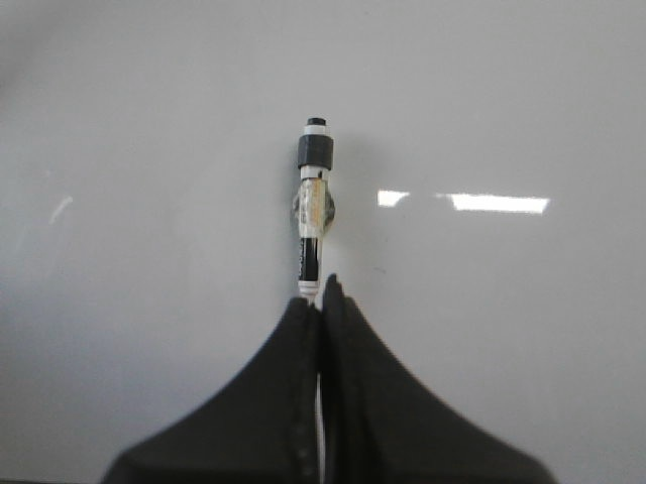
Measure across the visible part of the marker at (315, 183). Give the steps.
Actual size ≈ 12.3 cm
Edge pixels: (315, 118), (315, 295)
Size in the image = 295 - 118 = 177 px
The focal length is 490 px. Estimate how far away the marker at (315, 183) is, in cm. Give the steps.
Depth = focal length × actual size / size in the image = 490 × 12.3 / 177 = 34.1 cm
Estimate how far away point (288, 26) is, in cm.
37.6
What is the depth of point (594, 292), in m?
0.346
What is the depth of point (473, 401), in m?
0.347
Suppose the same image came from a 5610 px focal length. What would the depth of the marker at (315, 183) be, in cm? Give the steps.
Depth = focal length × actual size / size in the image = 5610 × 12.3 / 177 = 389.8 cm
